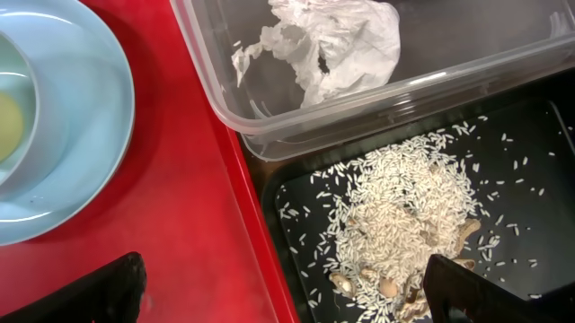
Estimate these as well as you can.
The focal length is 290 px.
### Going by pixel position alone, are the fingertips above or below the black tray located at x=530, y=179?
In the 2D image, the fingertips are below the black tray located at x=530, y=179.

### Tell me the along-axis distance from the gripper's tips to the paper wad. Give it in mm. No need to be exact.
About 122 millimeters along the axis.

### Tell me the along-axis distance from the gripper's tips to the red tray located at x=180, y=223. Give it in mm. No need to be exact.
About 102 millimeters along the axis.

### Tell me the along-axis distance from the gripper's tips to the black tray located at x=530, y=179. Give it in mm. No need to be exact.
About 133 millimeters along the axis.

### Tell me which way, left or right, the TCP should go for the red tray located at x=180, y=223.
From what I can see, left.

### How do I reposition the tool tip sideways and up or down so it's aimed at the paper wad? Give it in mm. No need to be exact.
It needs 24 millimeters to the right and 59 millimeters up.

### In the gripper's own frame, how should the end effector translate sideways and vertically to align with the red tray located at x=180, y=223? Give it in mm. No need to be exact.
The alignment correction needed for the red tray located at x=180, y=223 in gripper coordinates is 77 millimeters to the left and 59 millimeters down.

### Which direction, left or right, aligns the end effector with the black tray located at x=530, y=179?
Right, as far as I can tell.

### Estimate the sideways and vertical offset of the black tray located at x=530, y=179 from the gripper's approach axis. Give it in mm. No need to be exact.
The in-plane displacement from the gripper axis to the black tray located at x=530, y=179 amounts to 195 millimeters to the right and 39 millimeters down.

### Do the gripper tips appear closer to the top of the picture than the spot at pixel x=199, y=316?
Yes.

